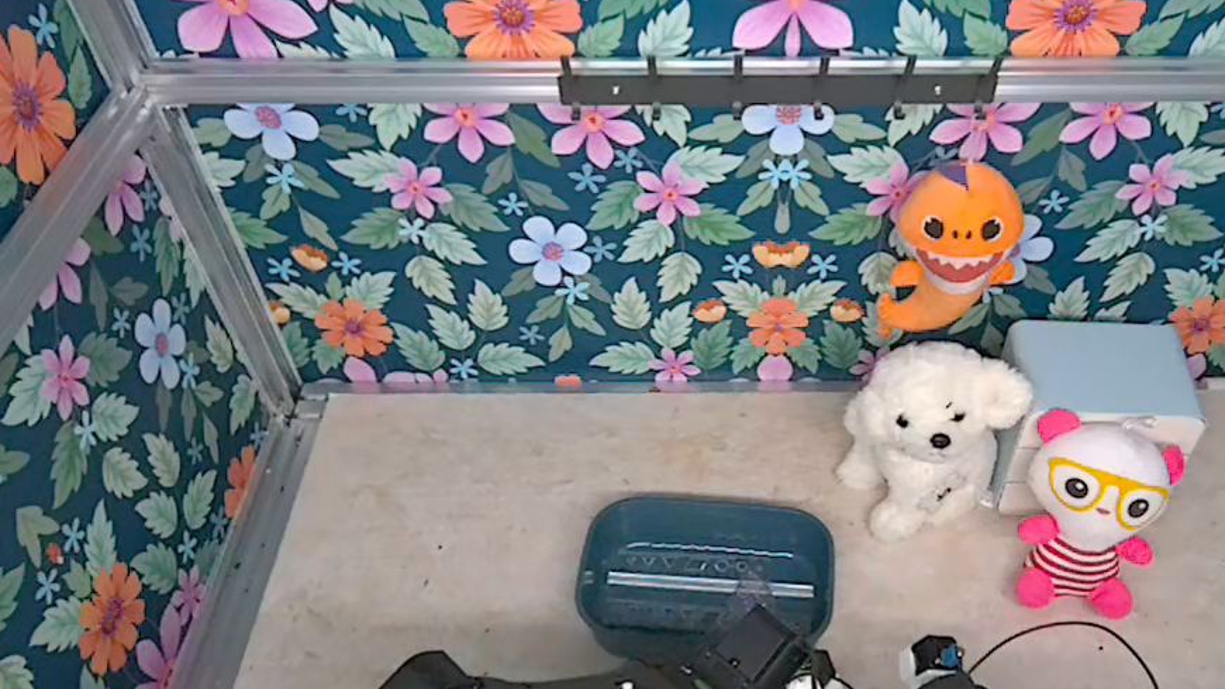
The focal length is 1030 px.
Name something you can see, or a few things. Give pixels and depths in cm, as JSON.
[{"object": "pink white plush doll", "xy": [1103, 491], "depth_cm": 94.3}, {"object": "white plush dog", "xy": [924, 420], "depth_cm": 96.7}, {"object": "orange plush monster", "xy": [962, 224], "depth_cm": 98.6}]
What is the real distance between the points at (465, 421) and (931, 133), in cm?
61.2
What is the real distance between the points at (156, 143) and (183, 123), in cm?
3.6
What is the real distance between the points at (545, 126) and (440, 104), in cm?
10.1
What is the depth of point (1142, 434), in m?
0.982
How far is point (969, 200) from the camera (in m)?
0.974
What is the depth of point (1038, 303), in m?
1.181
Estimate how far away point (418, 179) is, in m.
1.053
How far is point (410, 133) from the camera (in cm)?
101.1
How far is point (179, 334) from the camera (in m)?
1.064
